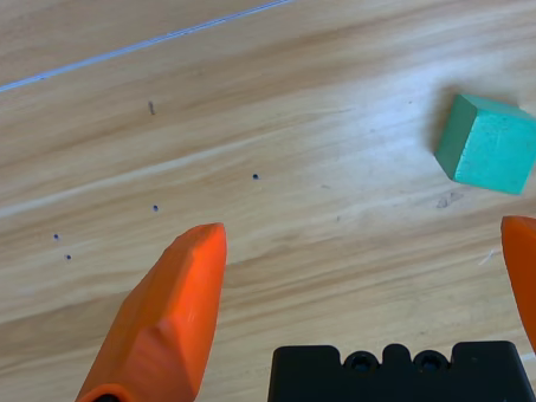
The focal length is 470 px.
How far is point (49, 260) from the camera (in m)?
0.304
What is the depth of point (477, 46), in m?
0.256
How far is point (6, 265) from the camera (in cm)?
30.4
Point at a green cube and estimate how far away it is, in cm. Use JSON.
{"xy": [491, 143], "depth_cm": 23.8}
